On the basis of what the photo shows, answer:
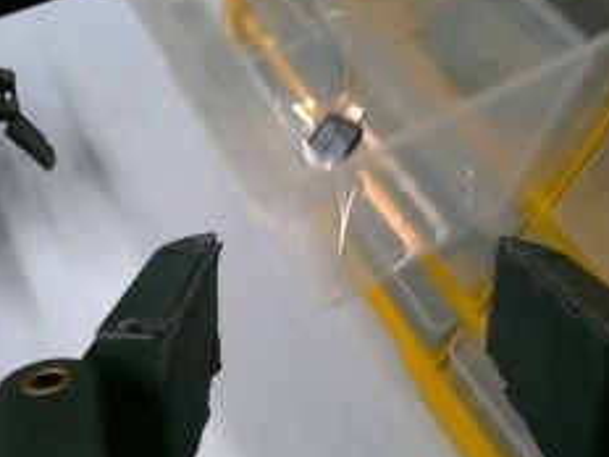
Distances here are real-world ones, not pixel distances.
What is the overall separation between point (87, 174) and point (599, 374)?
17.63 inches

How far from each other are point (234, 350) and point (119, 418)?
32.3 centimetres

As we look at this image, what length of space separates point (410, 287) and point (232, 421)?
151 mm

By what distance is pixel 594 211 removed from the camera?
17.4 cm

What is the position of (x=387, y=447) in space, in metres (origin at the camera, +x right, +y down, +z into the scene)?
(0.052, 0.139, 0.359)

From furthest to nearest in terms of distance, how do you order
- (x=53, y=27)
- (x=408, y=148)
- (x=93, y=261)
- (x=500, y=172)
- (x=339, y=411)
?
(x=53, y=27), (x=93, y=261), (x=339, y=411), (x=500, y=172), (x=408, y=148)

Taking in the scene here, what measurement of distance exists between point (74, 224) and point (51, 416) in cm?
40.7

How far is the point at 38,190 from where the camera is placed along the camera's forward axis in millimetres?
452

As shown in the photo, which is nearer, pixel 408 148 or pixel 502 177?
pixel 408 148

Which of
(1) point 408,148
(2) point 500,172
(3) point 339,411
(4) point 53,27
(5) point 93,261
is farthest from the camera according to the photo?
(4) point 53,27

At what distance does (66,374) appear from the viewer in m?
0.067

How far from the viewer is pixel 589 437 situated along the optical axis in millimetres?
75

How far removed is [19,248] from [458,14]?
37.5 cm

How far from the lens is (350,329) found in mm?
397

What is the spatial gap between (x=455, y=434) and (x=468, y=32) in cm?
25.8

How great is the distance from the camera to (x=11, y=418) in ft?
0.196

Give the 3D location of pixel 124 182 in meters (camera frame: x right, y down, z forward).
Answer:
(-0.145, -0.037, 0.457)

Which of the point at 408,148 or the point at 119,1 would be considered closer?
the point at 408,148

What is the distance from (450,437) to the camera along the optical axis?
0.354 metres

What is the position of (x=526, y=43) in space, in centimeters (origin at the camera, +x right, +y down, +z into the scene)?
(5.7, -4.7, 14.6)

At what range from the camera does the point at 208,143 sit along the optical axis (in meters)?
0.478

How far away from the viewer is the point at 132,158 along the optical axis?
1.539 ft

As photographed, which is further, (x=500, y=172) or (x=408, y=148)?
(x=500, y=172)
